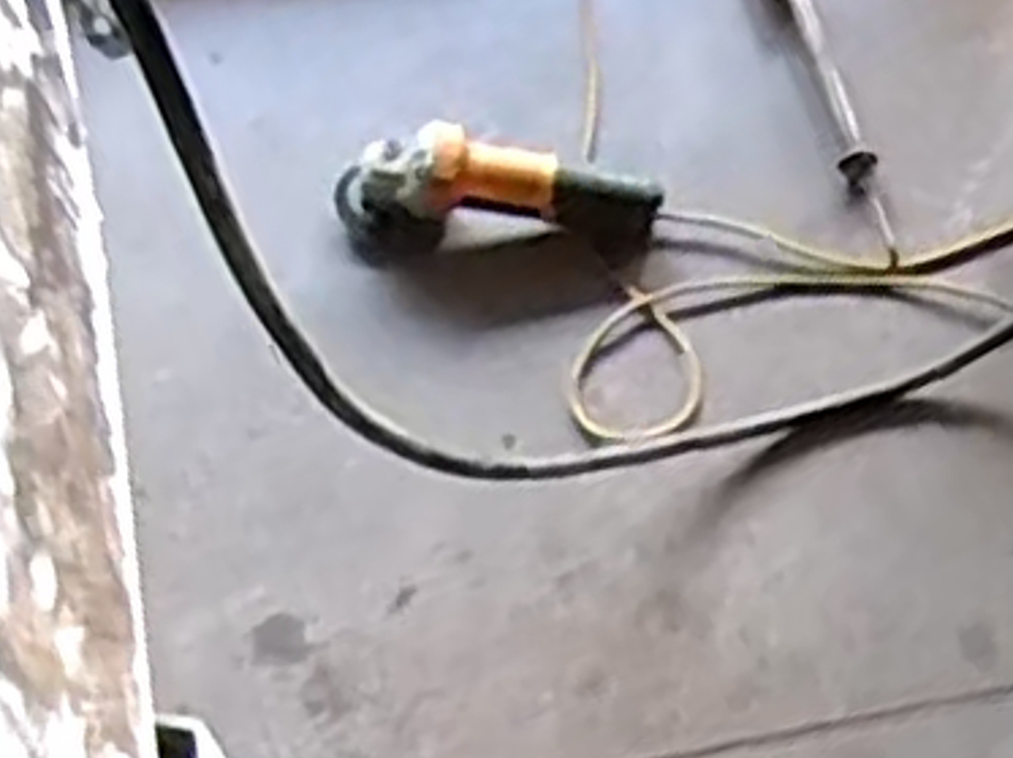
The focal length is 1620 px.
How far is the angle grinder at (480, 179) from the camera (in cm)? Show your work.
Opposite edges: (333, 195), (661, 189)
Real size: about 30.5 cm
Size in the image = sqrt((661 - 333)^2 + (195 - 189)^2) = 328 px
Distance from the camera = focal length * real size / size in the image = 1620 * 30.5 / 328 = 150.6 cm
